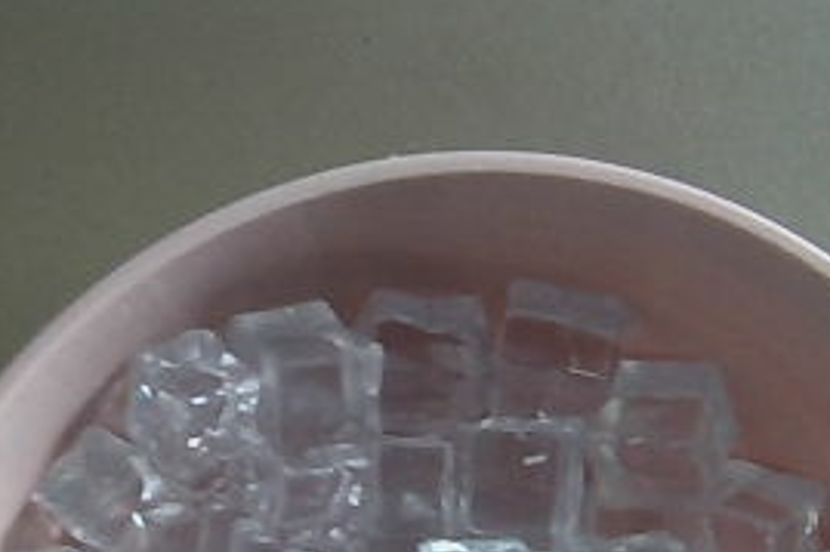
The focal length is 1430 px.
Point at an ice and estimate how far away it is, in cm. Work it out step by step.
Position in the image: (427, 334)
Endpoints: (421, 294), (421, 430)
Span in the image = 430 - 294 = 136 px
Actual span: about 2.6 cm
Depth = focal length * actual span / span in the image = 1430 * 2.6 / 136 = 27.3 cm
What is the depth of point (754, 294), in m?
0.243
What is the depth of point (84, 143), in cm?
31.7
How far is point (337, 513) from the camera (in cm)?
27.0
